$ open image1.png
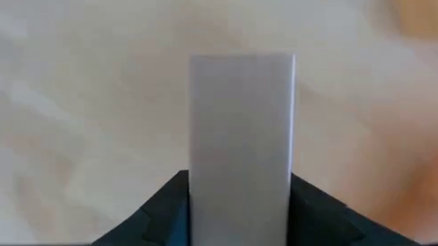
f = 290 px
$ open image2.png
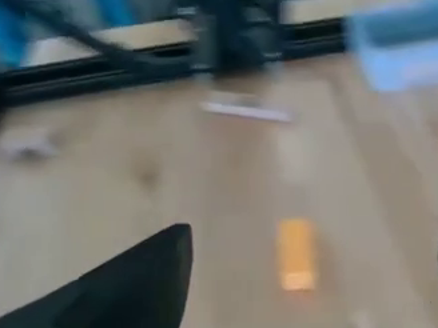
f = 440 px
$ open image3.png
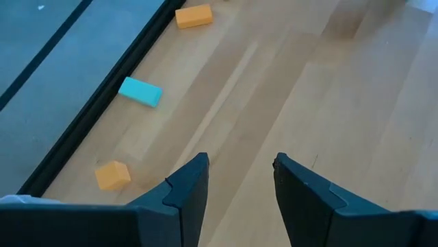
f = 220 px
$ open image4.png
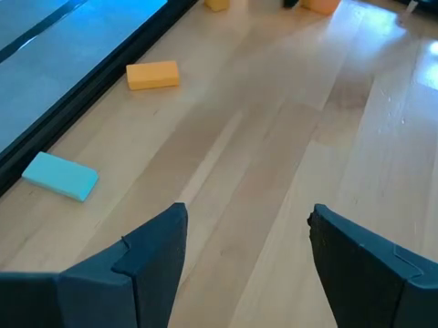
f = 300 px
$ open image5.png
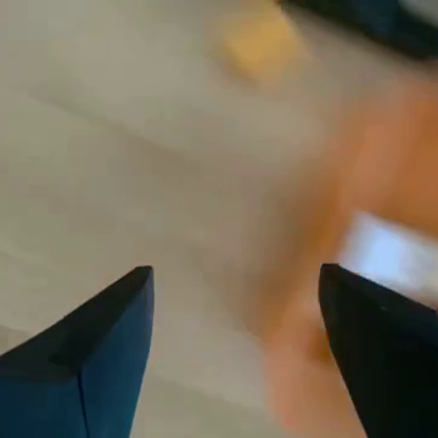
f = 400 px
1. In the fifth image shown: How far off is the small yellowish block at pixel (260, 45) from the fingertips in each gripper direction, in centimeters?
2.0 centimeters right, 6.9 centimeters up and 14.1 centimeters forward
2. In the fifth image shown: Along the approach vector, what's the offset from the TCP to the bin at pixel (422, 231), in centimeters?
13.1 centimeters
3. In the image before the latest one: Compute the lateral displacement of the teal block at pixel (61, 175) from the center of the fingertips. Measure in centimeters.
16.3 centimeters left
